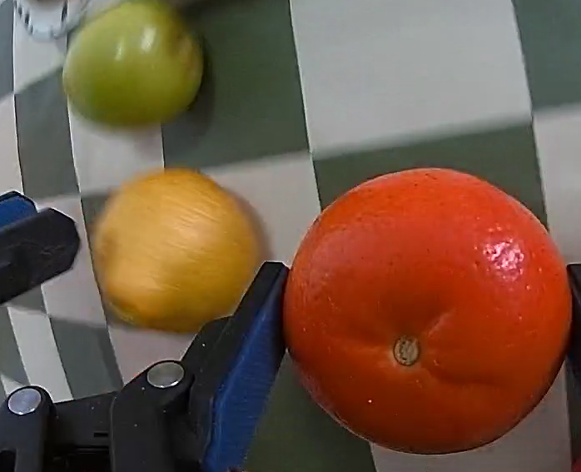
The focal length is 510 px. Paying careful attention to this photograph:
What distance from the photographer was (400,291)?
0.086 meters

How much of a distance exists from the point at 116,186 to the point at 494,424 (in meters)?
0.217

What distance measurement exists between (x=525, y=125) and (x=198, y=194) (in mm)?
117

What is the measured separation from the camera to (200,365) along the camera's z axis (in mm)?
89

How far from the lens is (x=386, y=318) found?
87 mm

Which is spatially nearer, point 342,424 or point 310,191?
point 342,424

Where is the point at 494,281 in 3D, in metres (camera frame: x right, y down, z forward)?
(0.034, 0.008, 0.082)

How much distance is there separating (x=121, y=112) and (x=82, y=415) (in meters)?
0.138

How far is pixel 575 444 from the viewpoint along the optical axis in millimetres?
152

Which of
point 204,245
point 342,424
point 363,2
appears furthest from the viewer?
point 204,245

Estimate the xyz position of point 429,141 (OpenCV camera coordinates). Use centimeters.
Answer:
(4.4, -3.0, 15.9)

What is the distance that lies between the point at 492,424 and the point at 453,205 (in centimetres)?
4.2

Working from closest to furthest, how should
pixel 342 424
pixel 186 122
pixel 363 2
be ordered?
pixel 342 424, pixel 363 2, pixel 186 122

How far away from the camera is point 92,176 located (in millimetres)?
264

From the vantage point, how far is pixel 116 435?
7.0 centimetres

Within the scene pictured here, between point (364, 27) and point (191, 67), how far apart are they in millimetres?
73

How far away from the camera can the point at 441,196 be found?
0.090 meters

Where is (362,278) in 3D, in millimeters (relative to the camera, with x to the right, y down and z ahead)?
(12, 7, 89)

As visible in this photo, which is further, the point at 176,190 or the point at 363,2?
the point at 176,190

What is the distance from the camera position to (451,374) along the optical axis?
8.3cm

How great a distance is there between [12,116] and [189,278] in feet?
0.745

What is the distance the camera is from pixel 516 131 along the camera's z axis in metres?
0.142

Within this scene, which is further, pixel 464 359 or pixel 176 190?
pixel 176 190
